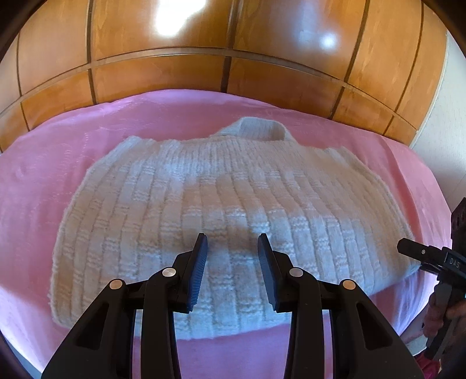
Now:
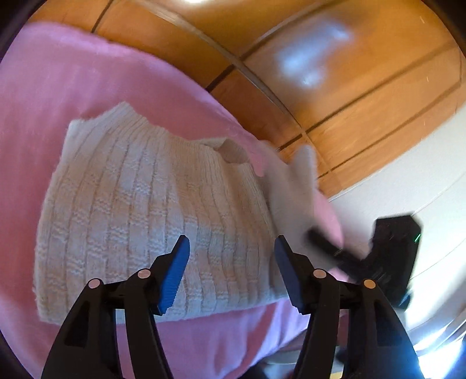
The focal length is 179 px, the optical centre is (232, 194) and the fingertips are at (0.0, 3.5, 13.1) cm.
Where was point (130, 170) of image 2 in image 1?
[129, 186]
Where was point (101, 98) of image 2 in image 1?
[113, 145]
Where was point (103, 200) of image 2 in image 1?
[102, 218]
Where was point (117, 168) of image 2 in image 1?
[118, 189]
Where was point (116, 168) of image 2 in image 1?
[117, 189]
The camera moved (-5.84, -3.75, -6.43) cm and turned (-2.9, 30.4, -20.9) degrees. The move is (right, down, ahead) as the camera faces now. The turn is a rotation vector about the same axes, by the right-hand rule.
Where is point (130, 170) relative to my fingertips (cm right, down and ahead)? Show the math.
Same point in image 1: (129, 186)
Lens distortion: large, but it mostly cancels out here
With the camera's turn undone = (129, 186) rotated by (2.9, -30.4, 20.9) degrees = (-57, 79)
Shift in x = -57 - 130 = -187 px
Pixels from centre = -57 - 232 = -289 px
Depth = (focal length * move right - pixels from centre * move ahead) / shift = (179 * (-5.84) - (-289) * (-6.43)) / (-187) = (-1045.36 - 1858.27) / (-187) = -2903.63 / (-187) = 15.5 cm
Right of the camera ~ -10.1 cm
Down from the camera ~ -2.4 cm
From the fingertips = (right, down, depth) - fingertips = (-10.1, -2.4, 15.5) - (0.0, 3.5, 13.1) = (-10.1, -5.9, 2.4) cm
Would the fingertips close on that exact spot? no
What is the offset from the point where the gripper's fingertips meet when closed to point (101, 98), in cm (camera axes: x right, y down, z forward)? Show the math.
Same point in image 1: (113, 145)
Lens distortion: large, but it mostly cancels out here
With the camera's turn undone = (113, 145) rotated by (2.9, -30.4, 20.9) degrees = (-73, -9)
Shift in x = -73 - 101 = -174 px
Pixels from centre = -73 - 232 = -305 px
Depth = (focal length * move right - pixels from centre * move ahead) / shift = (179 * (-5.84) - (-305) * (-6.43)) / (-174) = (-1045.36 - 1961.15) / (-174) = -3006.51 / (-174) = 17.3 cm
Right of the camera ~ -18.4 cm
Down from the camera ~ -13.4 cm
From the fingertips = (right, down, depth) - fingertips = (-18.4, -13.4, 17.3) - (0.0, 3.5, 13.1) = (-18.4, -16.9, 4.2) cm
Would the fingertips close on that exact spot? no
